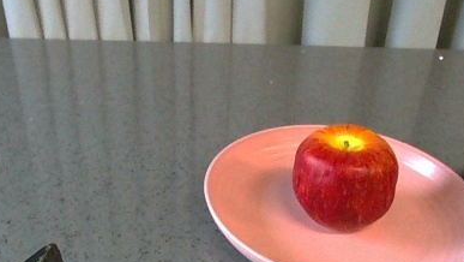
If the camera panned left, would the plate at <411, 251>'s distance from the centre of the view grow?
yes
Which way should the camera turn, left or right, for the plate at <411, 251> to still be visible after whatever is at the centre of the current view has left the frame?
right
